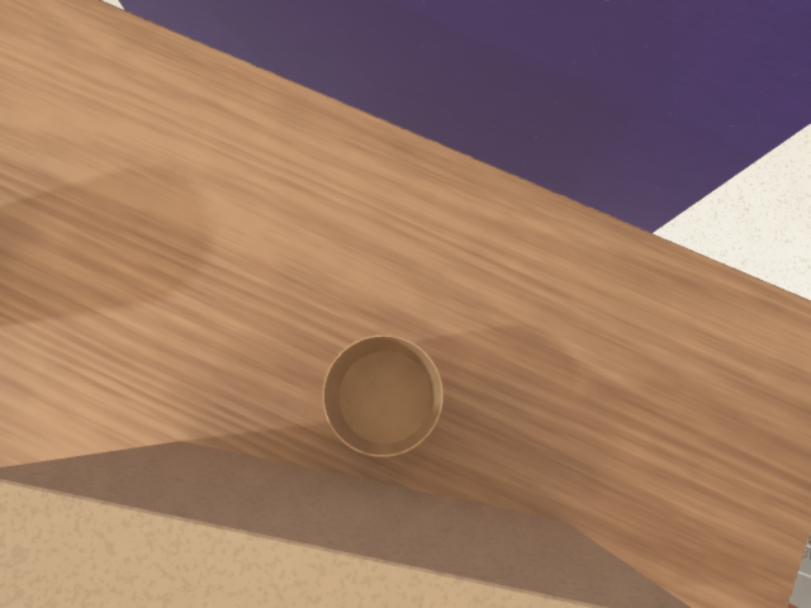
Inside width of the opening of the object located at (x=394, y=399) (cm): 6.3
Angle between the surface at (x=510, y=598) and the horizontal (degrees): 0
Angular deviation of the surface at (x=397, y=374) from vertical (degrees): 90
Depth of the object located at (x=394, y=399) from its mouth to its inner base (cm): 5.0
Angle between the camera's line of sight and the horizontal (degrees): 80
